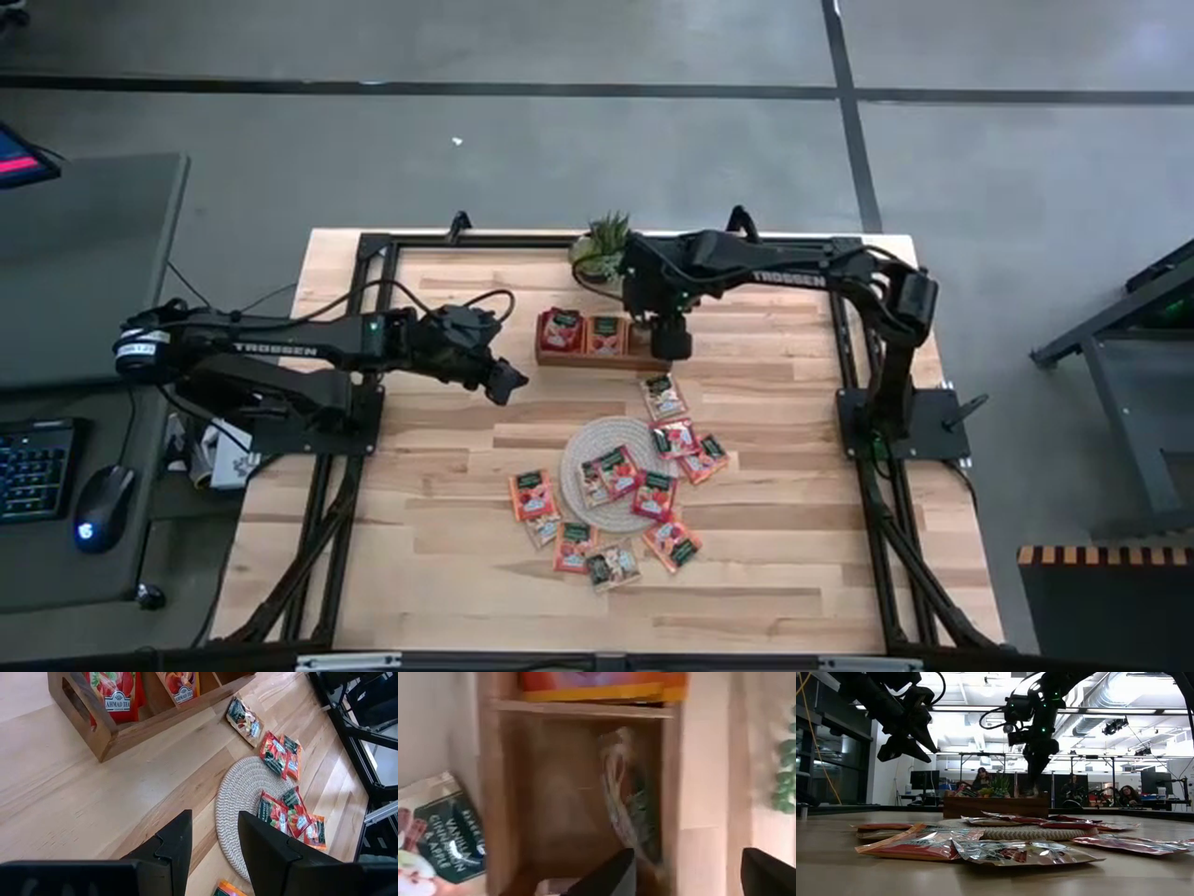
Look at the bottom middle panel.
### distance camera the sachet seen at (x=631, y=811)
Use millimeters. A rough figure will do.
148 millimetres

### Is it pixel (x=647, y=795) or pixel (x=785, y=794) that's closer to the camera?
pixel (x=647, y=795)

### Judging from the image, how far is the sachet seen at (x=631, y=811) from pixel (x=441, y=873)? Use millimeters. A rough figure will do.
106 millimetres

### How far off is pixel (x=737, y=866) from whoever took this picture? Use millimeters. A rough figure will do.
198 millimetres

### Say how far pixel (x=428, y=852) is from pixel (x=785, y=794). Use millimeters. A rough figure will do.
191 millimetres

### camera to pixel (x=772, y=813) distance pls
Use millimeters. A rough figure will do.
195 millimetres

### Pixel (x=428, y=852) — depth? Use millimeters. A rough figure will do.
189 millimetres

